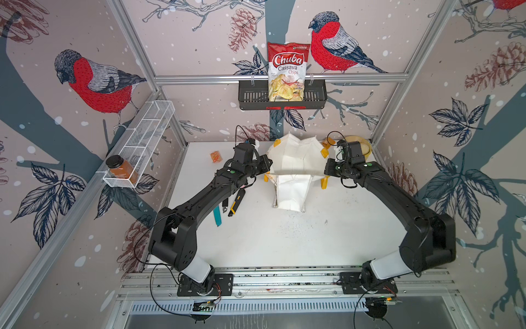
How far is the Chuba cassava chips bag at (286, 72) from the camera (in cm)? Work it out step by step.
True size ≈ 16.4 cm
Opposite edges: (268, 72), (305, 72)
Size in pixels = 305 - 268 = 37 px
Focal length ≈ 200 px
Depth = focal length · true size / size in pixels = 200 · 16.4 / 37 = 88.6 cm
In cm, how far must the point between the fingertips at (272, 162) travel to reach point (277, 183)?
11.2
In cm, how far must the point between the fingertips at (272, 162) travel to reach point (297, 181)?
14.0
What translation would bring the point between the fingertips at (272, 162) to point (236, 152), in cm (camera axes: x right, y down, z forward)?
-12.0, -3.7, -20.0
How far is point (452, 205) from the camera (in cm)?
75.0
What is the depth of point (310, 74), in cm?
92.5
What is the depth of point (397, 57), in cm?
90.8
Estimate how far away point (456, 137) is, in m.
0.73
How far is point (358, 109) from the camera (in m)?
1.14
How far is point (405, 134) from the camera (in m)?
0.99
